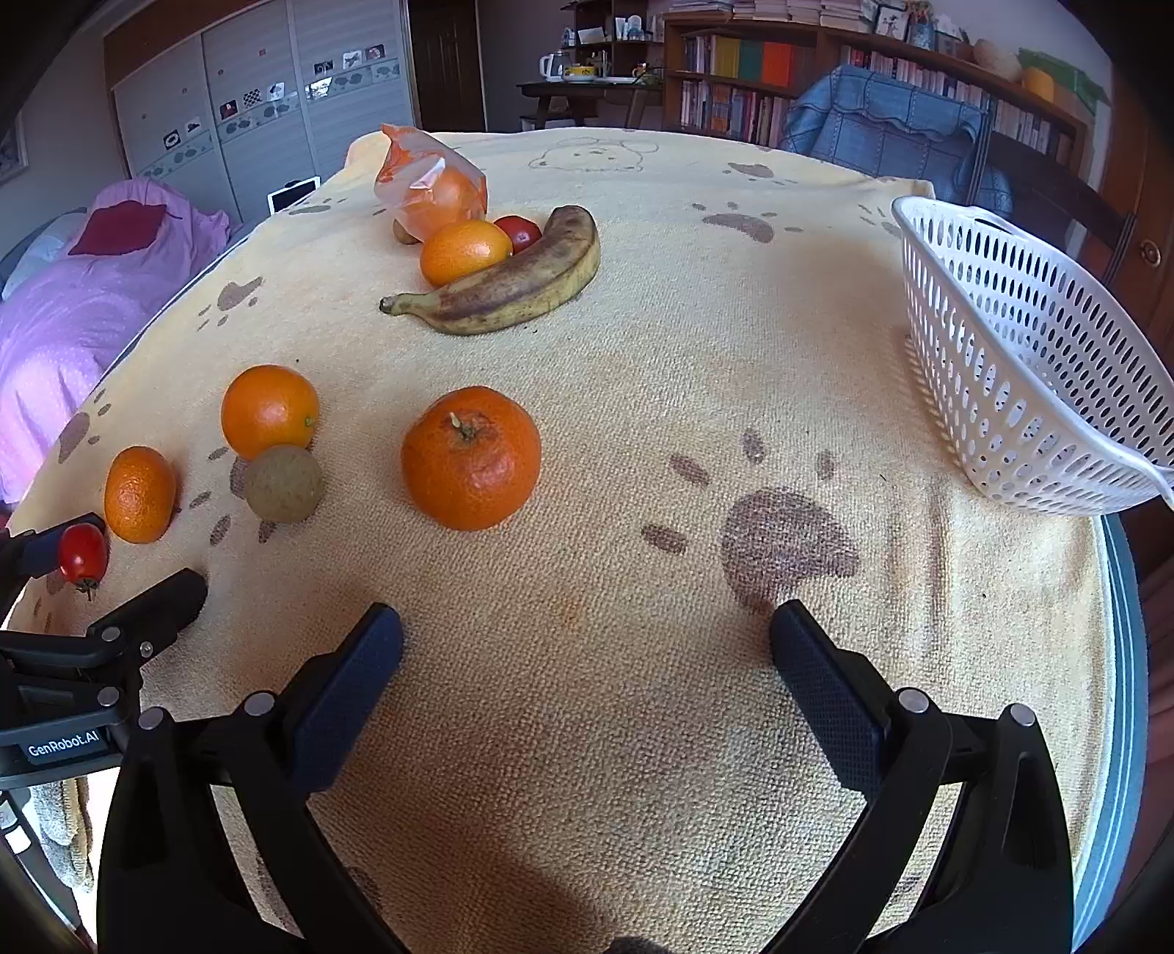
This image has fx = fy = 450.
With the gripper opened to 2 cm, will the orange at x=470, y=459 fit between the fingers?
no
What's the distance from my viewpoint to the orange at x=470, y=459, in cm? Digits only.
11.0
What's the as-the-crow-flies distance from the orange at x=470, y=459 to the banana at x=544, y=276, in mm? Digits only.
101
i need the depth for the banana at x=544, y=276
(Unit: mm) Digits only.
173
